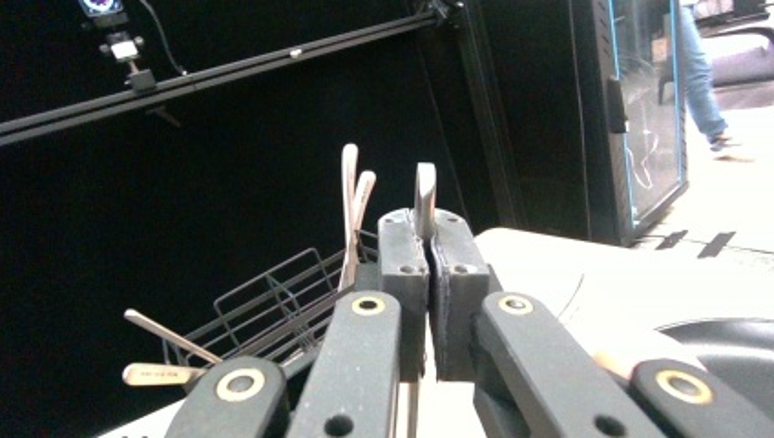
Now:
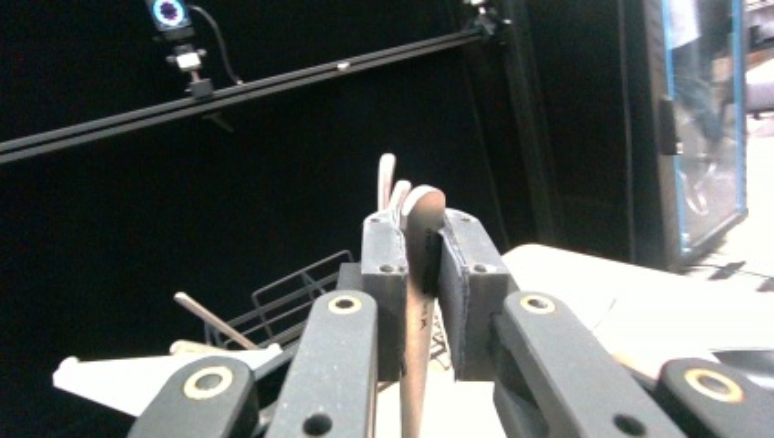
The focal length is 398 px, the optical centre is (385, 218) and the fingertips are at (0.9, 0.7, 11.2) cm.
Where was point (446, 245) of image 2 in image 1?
[431, 245]
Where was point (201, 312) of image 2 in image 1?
[156, 328]
